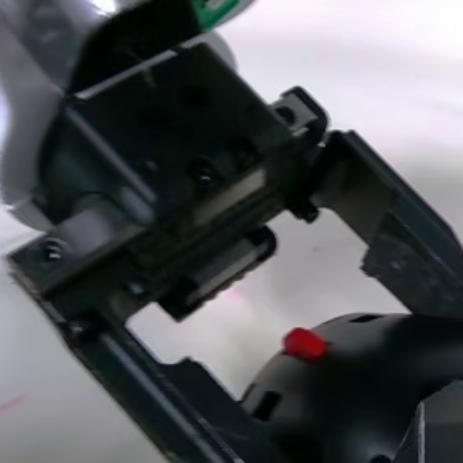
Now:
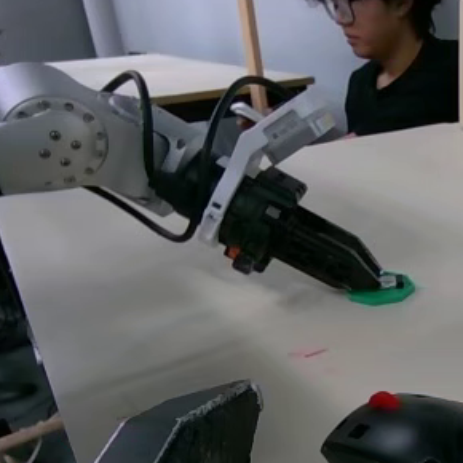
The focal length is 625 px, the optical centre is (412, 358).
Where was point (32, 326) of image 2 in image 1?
out of view
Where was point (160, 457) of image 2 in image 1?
on the gripper
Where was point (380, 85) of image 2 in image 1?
out of view
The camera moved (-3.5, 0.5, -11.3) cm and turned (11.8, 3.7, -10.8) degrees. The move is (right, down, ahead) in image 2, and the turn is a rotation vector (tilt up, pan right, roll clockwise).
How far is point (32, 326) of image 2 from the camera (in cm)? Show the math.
Match in image 1: out of view, so can't triangulate
Estimated depth ≈ 40.5 cm
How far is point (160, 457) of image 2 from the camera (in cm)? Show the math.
Match in image 1: it moves with the camera, so can't triangulate
Estimated depth ≈ 6.8 cm
